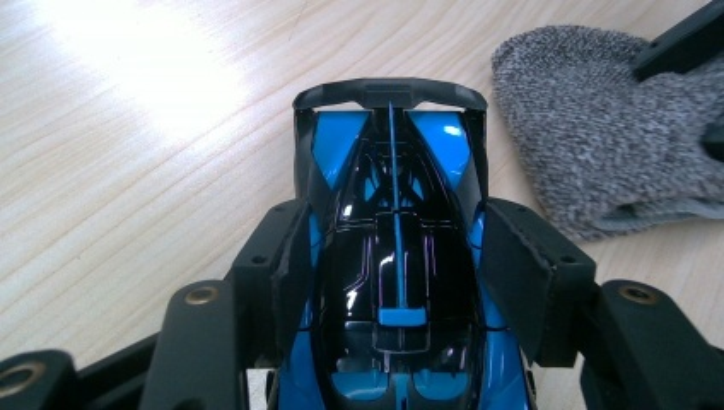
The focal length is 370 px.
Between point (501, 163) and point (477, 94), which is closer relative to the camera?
point (477, 94)

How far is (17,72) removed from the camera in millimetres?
187

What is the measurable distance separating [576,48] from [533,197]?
7.6cm

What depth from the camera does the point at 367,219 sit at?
94 mm

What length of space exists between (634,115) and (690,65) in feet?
0.152

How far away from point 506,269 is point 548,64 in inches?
5.04

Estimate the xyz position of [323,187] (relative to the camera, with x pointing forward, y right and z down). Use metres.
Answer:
(0.103, -0.011, -0.005)

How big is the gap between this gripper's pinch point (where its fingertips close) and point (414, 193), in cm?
1.9

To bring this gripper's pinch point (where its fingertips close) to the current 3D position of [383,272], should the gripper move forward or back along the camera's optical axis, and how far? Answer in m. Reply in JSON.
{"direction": "back", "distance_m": 0.027}

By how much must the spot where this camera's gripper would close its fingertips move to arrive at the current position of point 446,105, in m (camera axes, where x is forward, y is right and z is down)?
(0.008, 0.018, -0.040)

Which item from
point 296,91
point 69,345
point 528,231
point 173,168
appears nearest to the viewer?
point 528,231

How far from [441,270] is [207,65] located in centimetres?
16.9

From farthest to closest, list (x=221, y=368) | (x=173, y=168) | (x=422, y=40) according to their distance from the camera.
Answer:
1. (x=422, y=40)
2. (x=173, y=168)
3. (x=221, y=368)

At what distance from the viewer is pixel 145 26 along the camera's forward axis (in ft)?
0.691

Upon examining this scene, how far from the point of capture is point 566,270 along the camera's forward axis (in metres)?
0.064

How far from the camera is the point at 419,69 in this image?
0.193m

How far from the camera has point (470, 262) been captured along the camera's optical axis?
92mm

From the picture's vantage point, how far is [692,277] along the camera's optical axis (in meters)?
0.132

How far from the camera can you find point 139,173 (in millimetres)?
154

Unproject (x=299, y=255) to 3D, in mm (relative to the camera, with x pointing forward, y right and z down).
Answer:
(82, -14, 11)

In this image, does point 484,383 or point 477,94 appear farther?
point 477,94

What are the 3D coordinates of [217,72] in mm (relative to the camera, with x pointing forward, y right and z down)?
(189, -74, -68)

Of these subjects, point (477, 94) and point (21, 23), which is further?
point (21, 23)

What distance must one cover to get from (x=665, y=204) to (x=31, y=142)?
0.257 m

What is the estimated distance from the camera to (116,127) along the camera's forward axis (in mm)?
168

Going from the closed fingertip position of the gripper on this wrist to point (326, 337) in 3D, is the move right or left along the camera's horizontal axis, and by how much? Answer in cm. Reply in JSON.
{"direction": "left", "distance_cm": 1.7}

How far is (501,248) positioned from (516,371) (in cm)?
2.6
